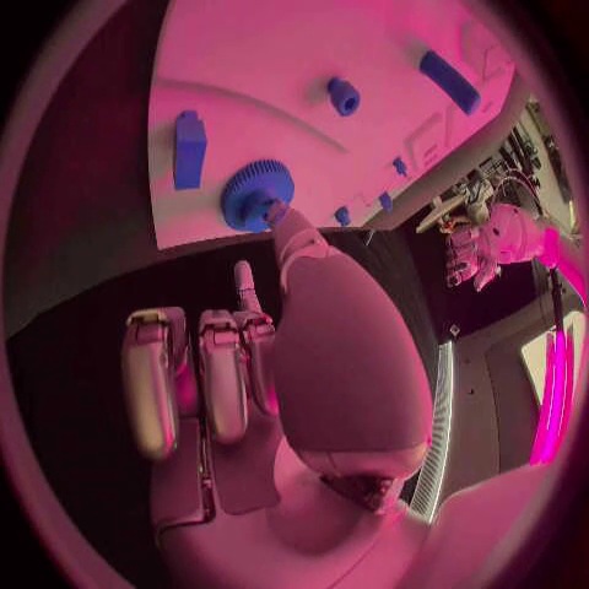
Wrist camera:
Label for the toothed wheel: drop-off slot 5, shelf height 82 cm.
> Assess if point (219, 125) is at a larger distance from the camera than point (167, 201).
no
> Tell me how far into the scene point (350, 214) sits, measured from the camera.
26.6 cm
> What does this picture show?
A robot hand touches a toothed part on a pale panel that holds several other small parts, with another robot hand off to the right.
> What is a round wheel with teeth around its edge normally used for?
Passing on turning motion in machines
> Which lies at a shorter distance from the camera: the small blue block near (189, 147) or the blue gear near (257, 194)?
the small blue block
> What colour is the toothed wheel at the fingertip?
The toothed wheel is blue.
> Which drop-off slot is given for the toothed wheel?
The toothed wheel goes in drop-off slot 5.
